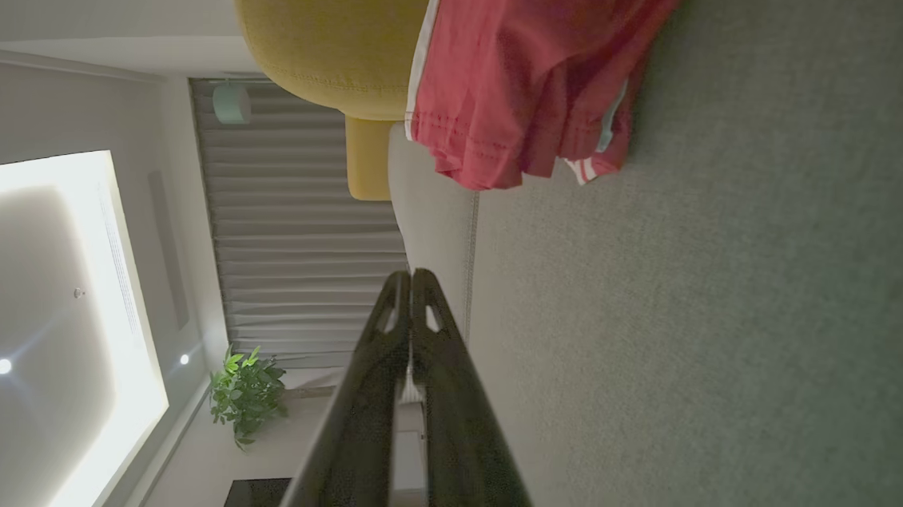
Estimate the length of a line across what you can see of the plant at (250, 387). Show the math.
True size ≈ 72.3 cm
Opposite edges: (213, 421), (275, 367)
Apparent size = √((275 − 213)² + (421 − 367)²) = 82 px
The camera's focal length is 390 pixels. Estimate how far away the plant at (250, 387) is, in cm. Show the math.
Distance = focal length × true size ÷ apparent size = 390 × 72.3 ÷ 82 = 343.9 cm
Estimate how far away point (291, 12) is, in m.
0.469
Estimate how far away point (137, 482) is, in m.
2.930
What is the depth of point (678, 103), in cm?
14.8
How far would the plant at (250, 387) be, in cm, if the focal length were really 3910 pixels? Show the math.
Distance = focal length × true size ÷ apparent size = 3910 × 72.3 ÷ 82 = 3447.5 cm
